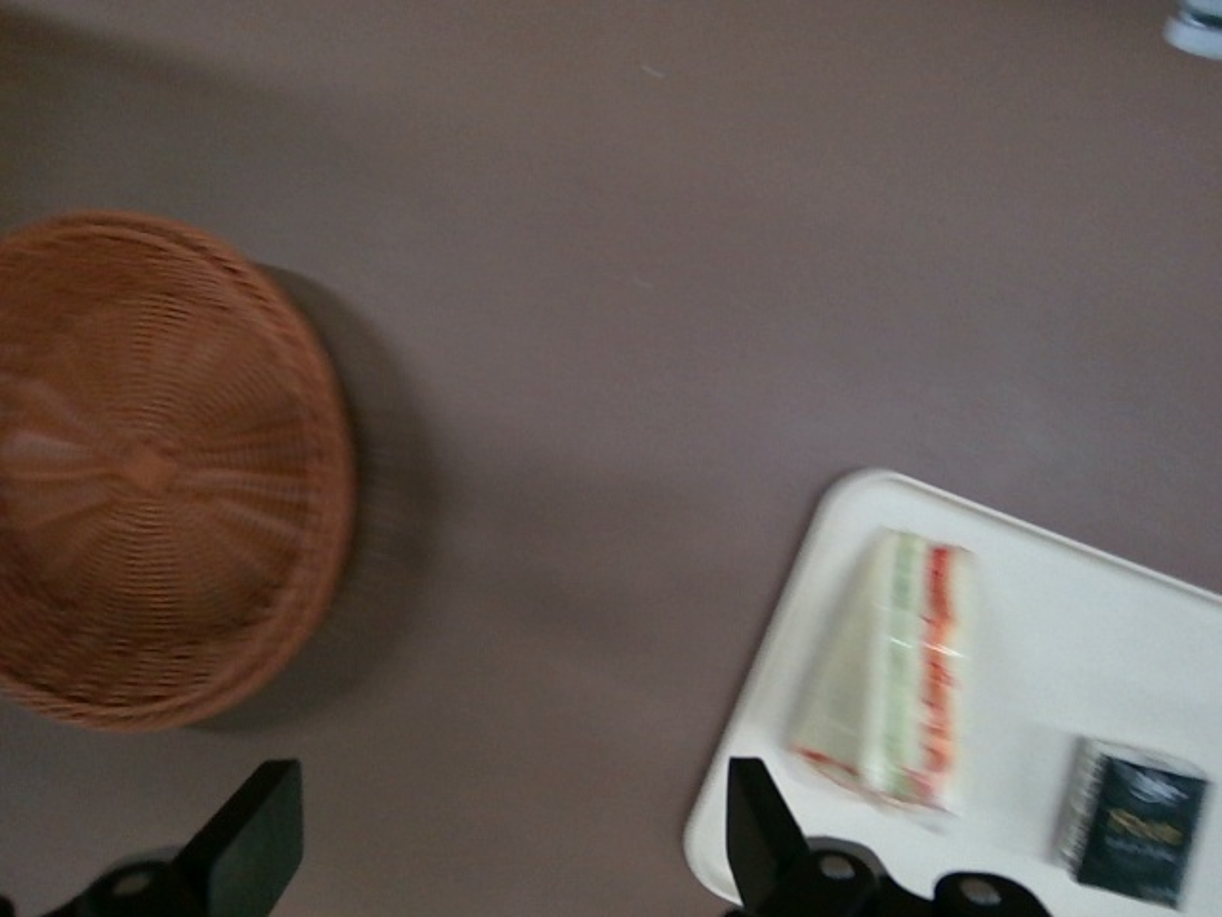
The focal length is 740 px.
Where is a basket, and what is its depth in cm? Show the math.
Location: (180, 486)
Edges: (177, 224), (177, 725)
Apparent size = 725 - 224 = 501 px
Physical size: about 27.7 cm
Distance from the camera = focal length * physical size / apparent size = 740 * 27.7 / 501 = 40.9 cm
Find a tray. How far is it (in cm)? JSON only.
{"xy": [1100, 648], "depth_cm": 40.6}
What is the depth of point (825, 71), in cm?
41.3
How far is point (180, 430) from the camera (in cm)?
45.0
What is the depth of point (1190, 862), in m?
0.38
